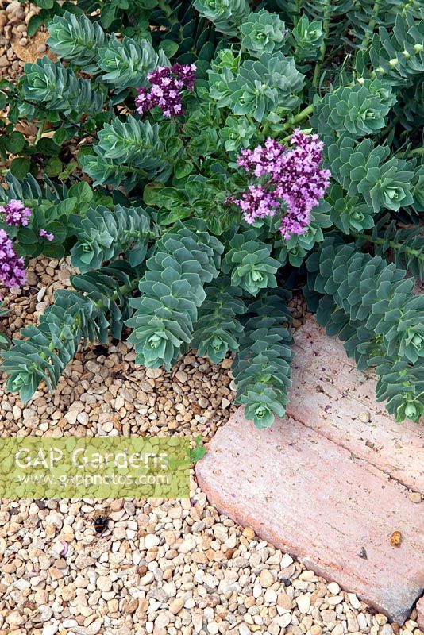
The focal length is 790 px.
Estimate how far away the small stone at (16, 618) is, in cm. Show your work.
Edge pixels: (5, 618), (23, 618)
Physical span ≈ 5.5 cm
Span in pixels = 23 - 5 = 18 px
Depth = focal length · physical span / span in pixels = 790 · 5.5 / 18 = 241.4 cm
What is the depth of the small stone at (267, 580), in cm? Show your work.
Edge pixels: (266, 569), (266, 588)
Physical span ≈ 5.9 cm
Span in pixels = 588 - 569 = 19 px
Depth = focal length · physical span / span in pixels = 790 · 5.9 / 19 = 245.3 cm
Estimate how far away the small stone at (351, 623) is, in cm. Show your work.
Edge pixels: (351, 612), (352, 632)
Physical span ≈ 6.1 cm
Span in pixels = √((352 - 351)² + (632 - 612)²) = 20 px
Depth = focal length · physical span / span in pixels = 790 · 6.1 / 20 = 240.9 cm
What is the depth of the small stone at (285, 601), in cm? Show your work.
Edge pixels: (284, 592), (284, 609)
Physical span ≈ 5.4 cm
Span in pixels = 609 - 592 = 17 px
Depth = focal length · physical span / span in pixels = 790 · 5.4 / 17 = 250.9 cm
